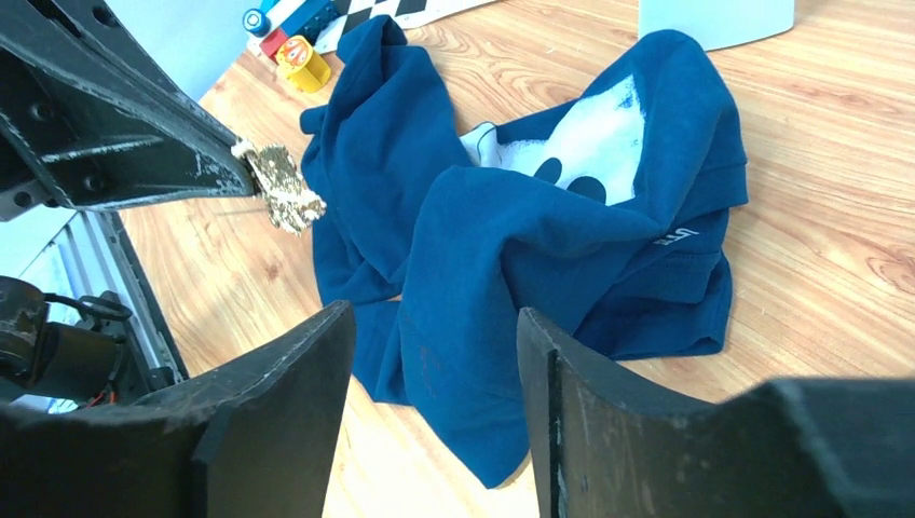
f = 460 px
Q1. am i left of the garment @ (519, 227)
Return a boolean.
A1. true

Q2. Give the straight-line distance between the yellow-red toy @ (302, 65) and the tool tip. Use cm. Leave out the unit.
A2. 41.7

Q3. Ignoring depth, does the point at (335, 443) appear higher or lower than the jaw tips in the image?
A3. lower

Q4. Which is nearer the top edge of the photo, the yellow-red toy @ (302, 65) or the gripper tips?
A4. the yellow-red toy @ (302, 65)

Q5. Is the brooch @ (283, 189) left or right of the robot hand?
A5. left

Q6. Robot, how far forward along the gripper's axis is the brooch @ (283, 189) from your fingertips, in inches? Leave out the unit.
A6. 1.7

